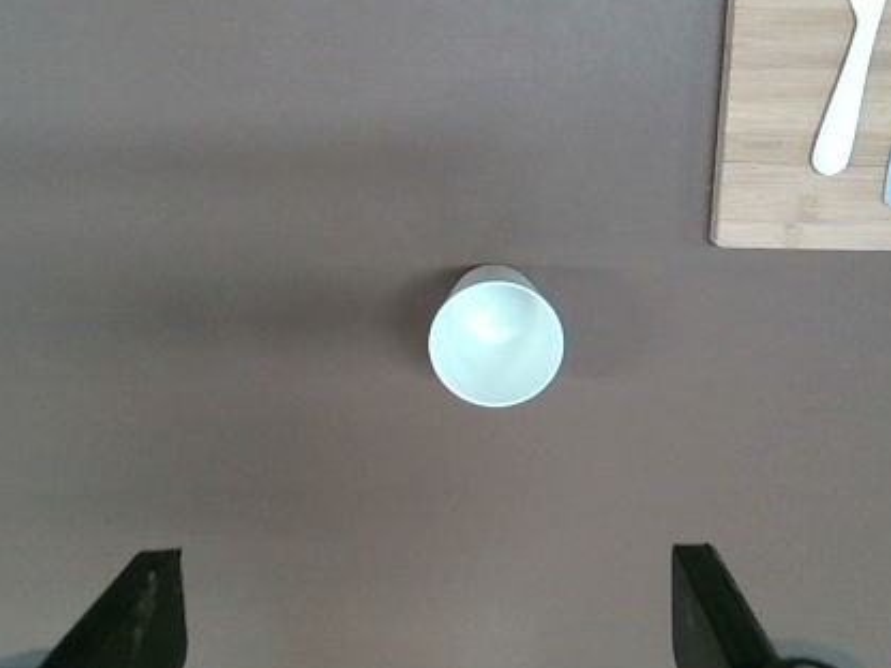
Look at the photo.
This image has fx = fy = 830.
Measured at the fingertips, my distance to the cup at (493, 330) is 385 mm.
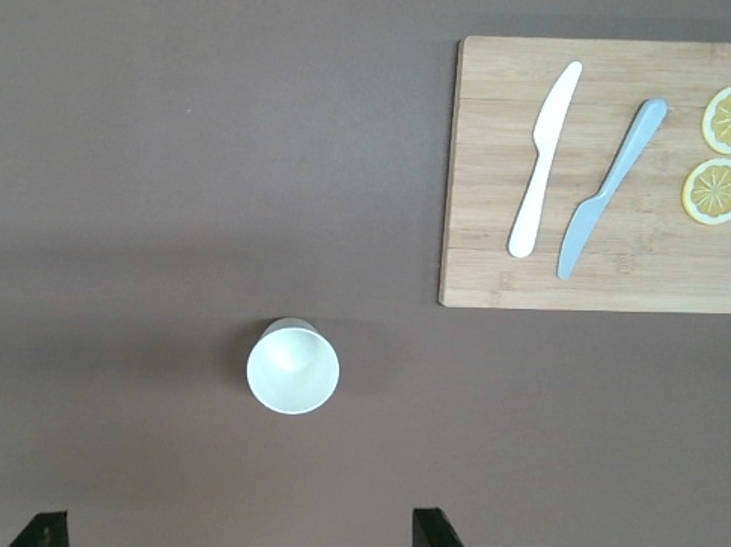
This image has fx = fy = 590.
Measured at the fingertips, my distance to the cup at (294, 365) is 397 mm.
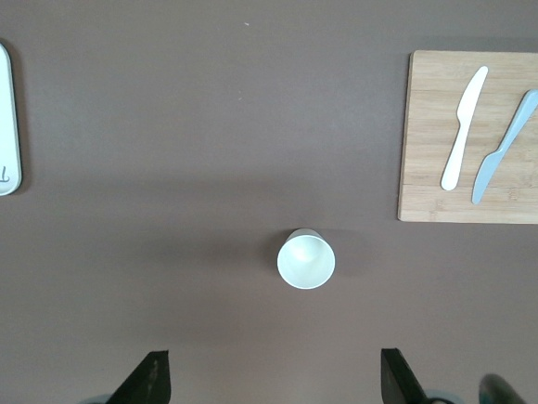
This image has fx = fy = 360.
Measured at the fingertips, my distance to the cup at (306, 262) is 386 mm.
